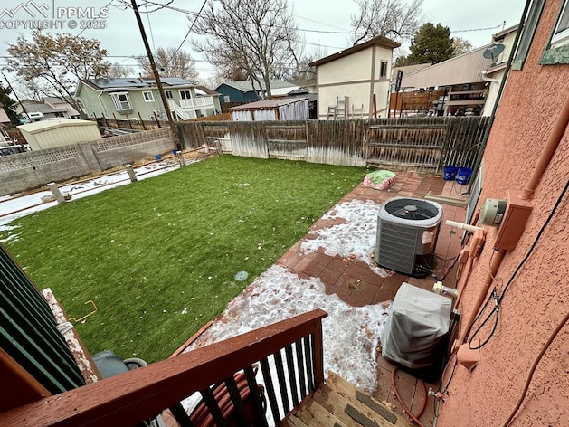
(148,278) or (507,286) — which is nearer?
(507,286)

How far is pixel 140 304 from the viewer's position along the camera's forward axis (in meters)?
3.65

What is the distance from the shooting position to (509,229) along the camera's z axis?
1093mm

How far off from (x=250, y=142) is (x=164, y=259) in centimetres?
758

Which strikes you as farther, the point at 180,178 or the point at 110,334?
the point at 180,178

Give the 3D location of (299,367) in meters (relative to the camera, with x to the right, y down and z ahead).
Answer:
(0.12, 1.18, 1.77)

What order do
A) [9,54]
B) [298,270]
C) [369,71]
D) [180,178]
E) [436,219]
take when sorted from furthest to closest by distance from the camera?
[9,54], [369,71], [180,178], [298,270], [436,219]

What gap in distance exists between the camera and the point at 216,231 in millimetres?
5378

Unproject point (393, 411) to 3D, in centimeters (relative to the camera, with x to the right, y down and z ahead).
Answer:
(99, 180, 211)

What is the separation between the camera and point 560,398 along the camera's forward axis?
561 millimetres

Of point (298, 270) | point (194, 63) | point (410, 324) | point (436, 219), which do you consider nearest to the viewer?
point (410, 324)

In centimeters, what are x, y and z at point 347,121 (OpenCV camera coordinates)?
(218, -316, 799)

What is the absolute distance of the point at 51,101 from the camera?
36.6m

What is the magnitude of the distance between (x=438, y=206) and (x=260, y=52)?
21.5 meters

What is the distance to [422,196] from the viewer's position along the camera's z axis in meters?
5.83

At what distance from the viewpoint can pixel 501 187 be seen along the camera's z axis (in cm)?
187

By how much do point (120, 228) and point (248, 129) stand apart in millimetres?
6773

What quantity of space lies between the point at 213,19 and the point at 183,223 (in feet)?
61.8

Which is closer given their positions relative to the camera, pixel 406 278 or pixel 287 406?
pixel 287 406

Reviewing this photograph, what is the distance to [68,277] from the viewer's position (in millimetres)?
4469

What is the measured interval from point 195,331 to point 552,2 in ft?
15.6

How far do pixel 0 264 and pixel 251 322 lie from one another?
246cm

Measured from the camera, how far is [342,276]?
3.73 m
